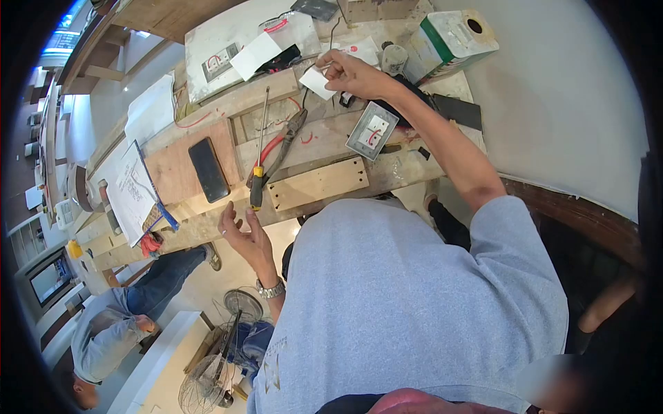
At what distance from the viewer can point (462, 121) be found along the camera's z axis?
1.522ft

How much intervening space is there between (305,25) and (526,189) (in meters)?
0.74

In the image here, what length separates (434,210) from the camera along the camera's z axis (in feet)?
4.79

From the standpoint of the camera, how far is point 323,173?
53.3 cm

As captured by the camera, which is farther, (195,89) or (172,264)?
(172,264)

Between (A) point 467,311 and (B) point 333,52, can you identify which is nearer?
(A) point 467,311

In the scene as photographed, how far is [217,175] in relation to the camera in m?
0.49

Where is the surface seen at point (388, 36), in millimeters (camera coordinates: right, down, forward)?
(158, -481, 447)

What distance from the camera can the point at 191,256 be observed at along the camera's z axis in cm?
137.8

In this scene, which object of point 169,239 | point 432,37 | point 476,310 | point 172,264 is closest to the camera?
point 476,310

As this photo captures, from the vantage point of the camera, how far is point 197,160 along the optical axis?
478 millimetres

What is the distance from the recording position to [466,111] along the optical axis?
1.524ft

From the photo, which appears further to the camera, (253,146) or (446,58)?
(253,146)

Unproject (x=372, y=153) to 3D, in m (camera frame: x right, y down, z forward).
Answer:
(0.092, -0.121, 0.482)

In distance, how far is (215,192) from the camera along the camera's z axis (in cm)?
49.4

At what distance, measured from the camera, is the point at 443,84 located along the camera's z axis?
1.547 ft

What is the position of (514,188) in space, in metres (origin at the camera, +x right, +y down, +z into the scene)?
(0.516, -0.049, 0.434)

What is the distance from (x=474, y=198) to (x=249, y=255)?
44.8cm

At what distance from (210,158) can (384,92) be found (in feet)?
1.45

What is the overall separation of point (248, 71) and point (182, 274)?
1.48 metres

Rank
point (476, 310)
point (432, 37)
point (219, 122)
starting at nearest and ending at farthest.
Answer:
point (476, 310)
point (432, 37)
point (219, 122)

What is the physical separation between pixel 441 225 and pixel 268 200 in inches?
50.64

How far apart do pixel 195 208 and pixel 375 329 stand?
2.045 feet
